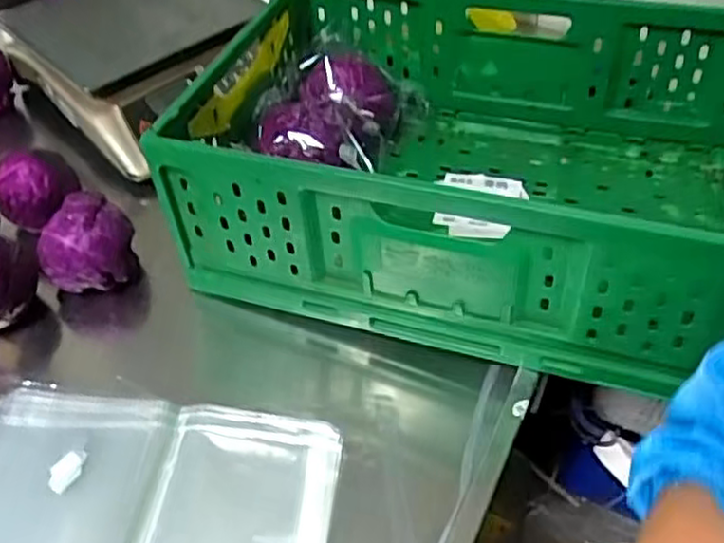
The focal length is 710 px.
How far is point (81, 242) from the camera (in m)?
0.755
